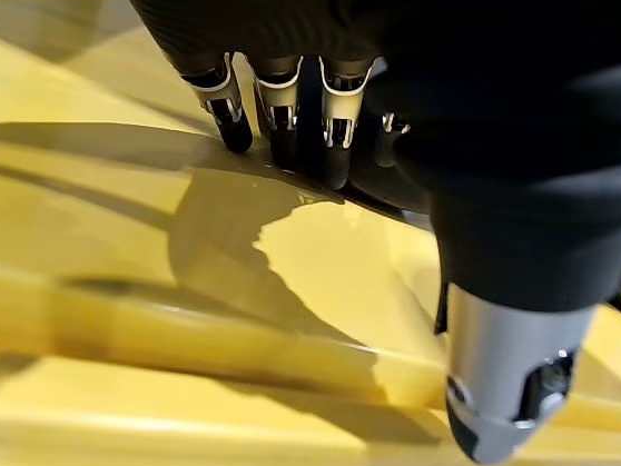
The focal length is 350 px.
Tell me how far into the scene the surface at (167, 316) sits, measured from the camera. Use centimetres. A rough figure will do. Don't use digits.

Eight centimetres.

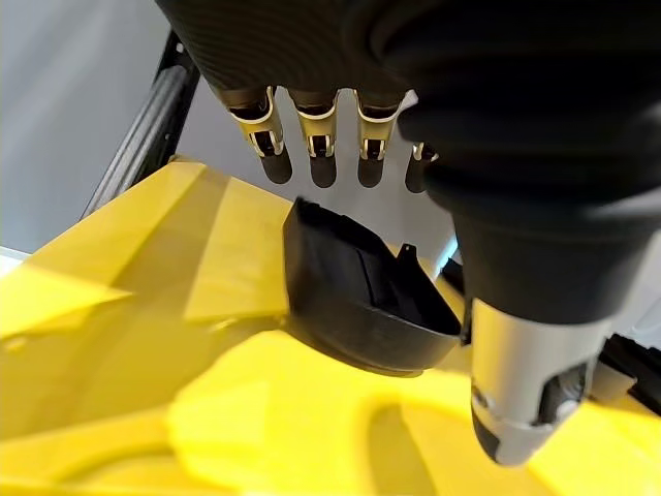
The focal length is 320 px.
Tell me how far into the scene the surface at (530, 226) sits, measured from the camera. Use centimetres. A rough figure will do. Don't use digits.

Five centimetres.

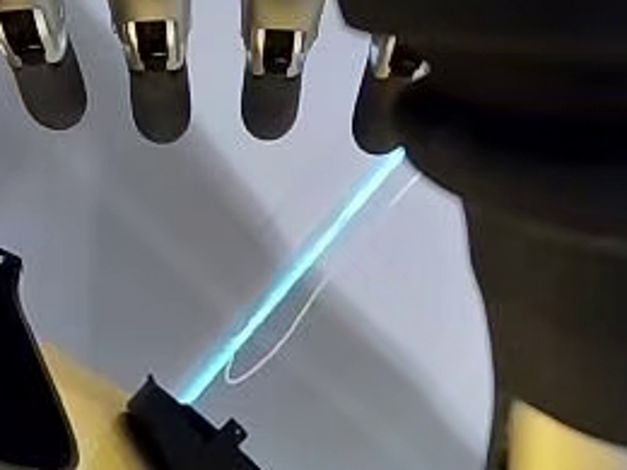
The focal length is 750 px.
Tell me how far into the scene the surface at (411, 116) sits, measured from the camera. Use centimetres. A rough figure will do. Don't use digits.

Seven centimetres.

